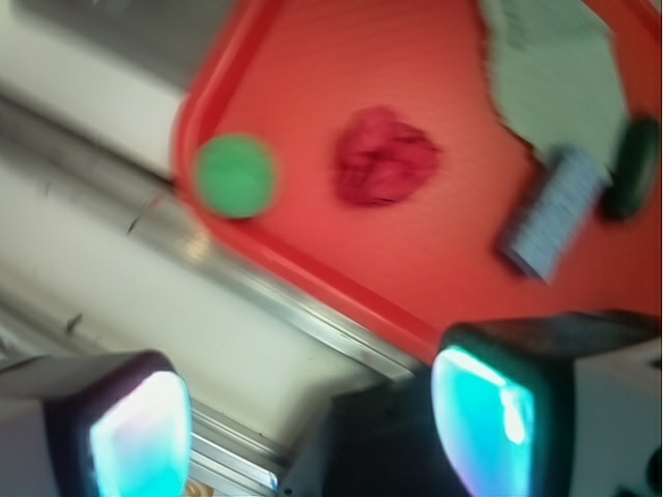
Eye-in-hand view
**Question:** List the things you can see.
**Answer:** I can see a red tray holding a round green object, a crumpled red item, a blue-grey cylinder, a dark green rounded object and a pale green piece of material, with gripper fingers at the bottom edge.

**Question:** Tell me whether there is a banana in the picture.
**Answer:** No, there is no banana in view.

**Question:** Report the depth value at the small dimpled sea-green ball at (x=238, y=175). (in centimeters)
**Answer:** approx. 19.1 centimeters

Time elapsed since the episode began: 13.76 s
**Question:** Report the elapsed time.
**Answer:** 13.76 s

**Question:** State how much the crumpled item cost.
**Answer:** I can't tell its price from a photo.

